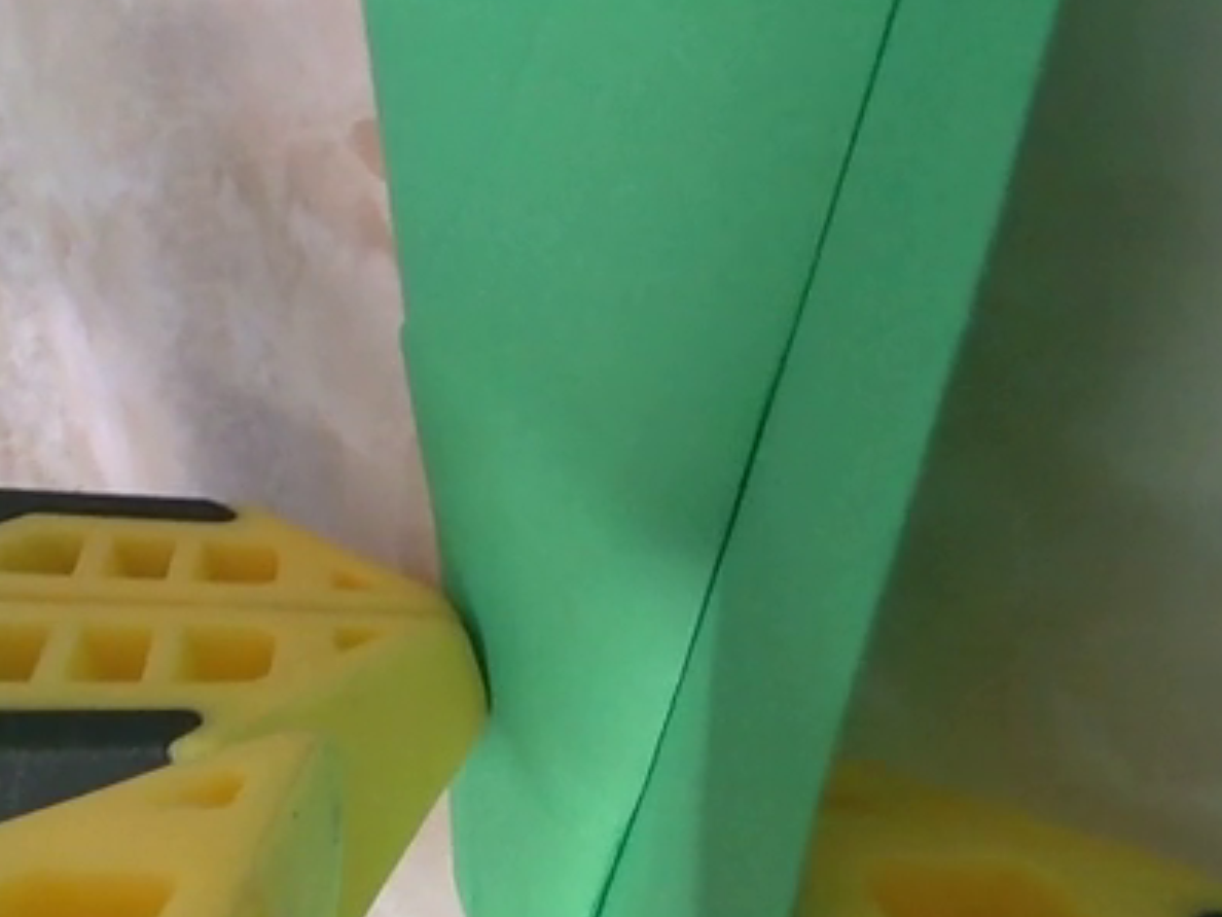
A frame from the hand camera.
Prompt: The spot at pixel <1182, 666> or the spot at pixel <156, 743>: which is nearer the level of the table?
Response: The spot at pixel <1182, 666>.

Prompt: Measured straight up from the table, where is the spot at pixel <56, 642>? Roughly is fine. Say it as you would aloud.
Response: Four centimetres.

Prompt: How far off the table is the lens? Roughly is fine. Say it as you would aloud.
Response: Seven centimetres.

